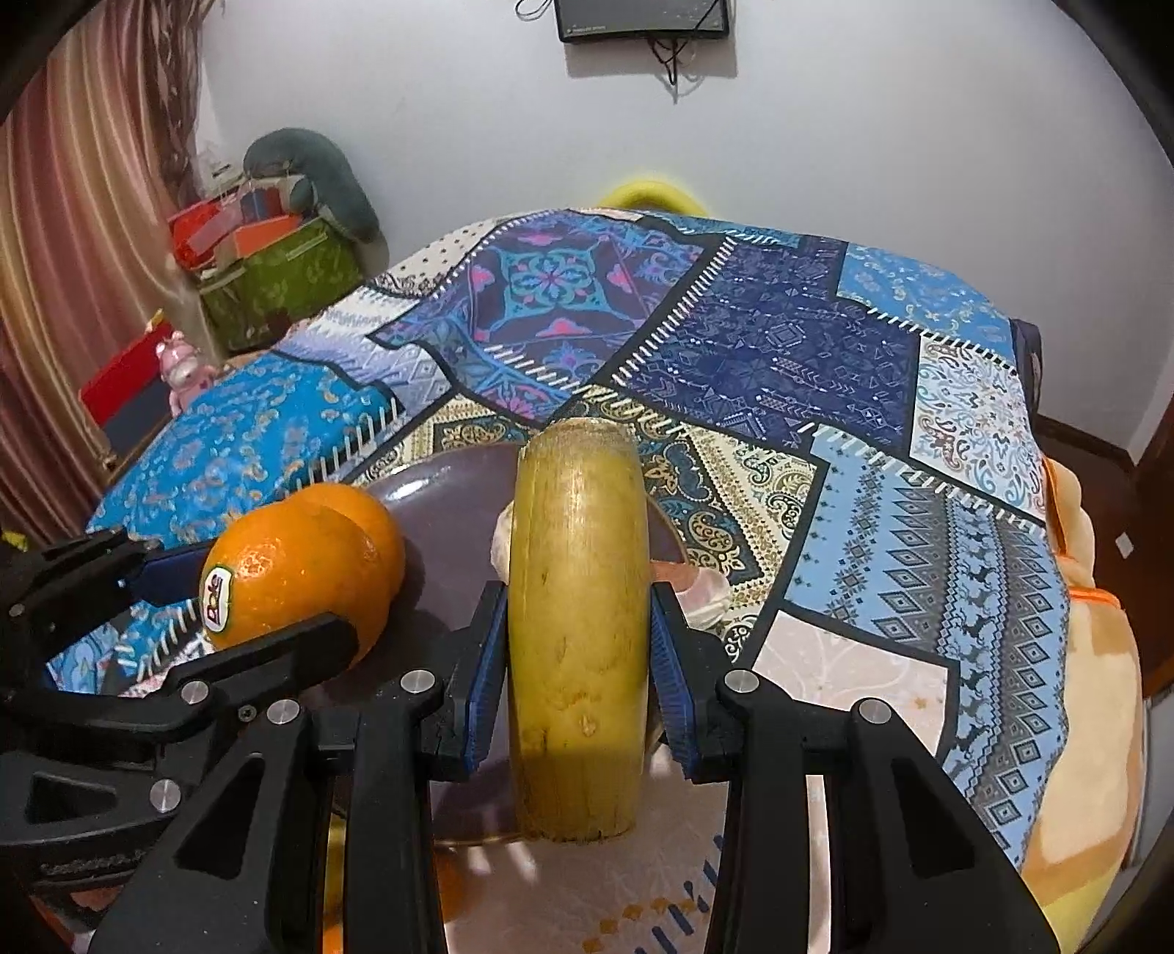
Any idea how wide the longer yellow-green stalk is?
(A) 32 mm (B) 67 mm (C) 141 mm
A

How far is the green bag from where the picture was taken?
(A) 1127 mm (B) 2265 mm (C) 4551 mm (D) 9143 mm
A

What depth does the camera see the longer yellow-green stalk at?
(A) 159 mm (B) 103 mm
B

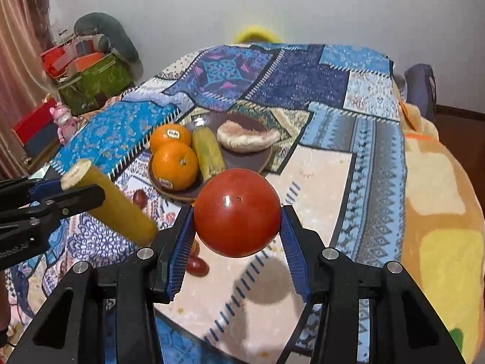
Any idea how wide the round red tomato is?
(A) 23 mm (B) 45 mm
B

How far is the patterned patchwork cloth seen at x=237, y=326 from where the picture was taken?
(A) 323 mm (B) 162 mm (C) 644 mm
B

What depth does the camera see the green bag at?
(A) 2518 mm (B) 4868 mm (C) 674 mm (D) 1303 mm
D

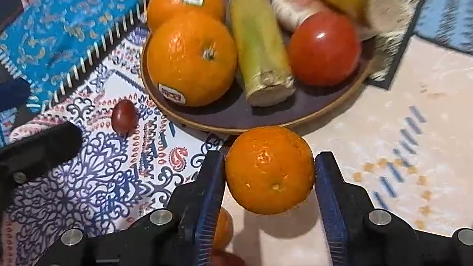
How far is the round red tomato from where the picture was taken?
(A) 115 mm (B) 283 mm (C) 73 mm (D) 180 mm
D

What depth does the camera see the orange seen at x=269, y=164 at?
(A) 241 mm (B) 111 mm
B

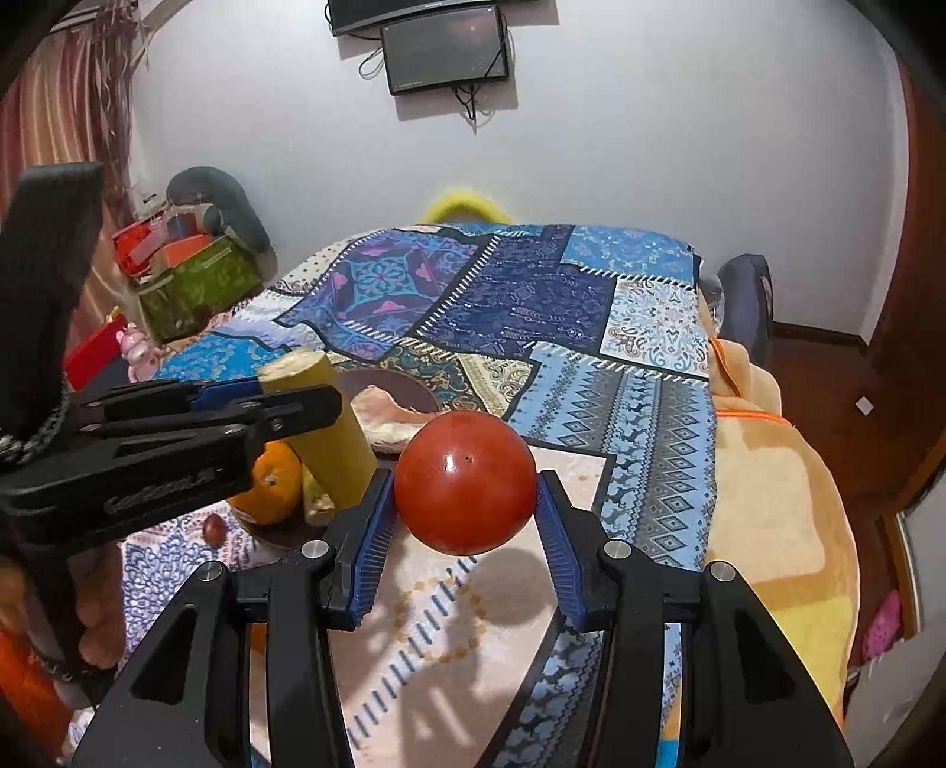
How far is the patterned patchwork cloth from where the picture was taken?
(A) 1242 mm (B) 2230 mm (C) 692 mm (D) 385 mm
D

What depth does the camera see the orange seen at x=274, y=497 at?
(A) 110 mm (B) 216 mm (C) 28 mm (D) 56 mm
B

